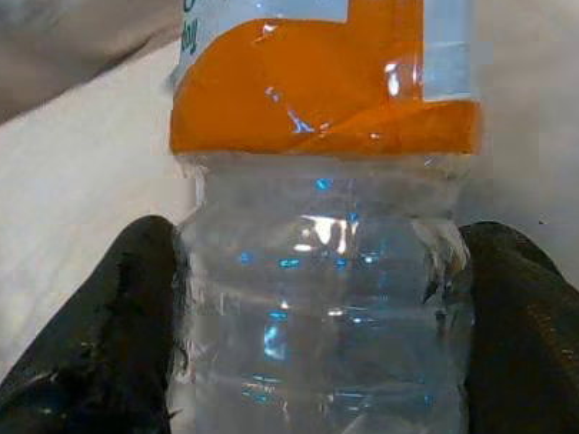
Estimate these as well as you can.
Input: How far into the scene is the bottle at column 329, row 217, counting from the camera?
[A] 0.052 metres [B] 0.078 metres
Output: B
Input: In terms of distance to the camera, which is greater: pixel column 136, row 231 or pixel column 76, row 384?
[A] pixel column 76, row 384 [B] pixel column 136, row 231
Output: B
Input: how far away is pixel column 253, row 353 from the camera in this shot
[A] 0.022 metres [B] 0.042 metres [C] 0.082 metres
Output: C
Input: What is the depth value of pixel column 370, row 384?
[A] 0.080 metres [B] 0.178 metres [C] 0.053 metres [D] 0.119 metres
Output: A
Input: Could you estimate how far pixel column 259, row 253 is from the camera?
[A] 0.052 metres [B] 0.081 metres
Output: B
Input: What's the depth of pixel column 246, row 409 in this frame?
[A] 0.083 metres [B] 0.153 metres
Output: A
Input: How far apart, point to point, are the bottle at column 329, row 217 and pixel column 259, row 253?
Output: 0.011 metres
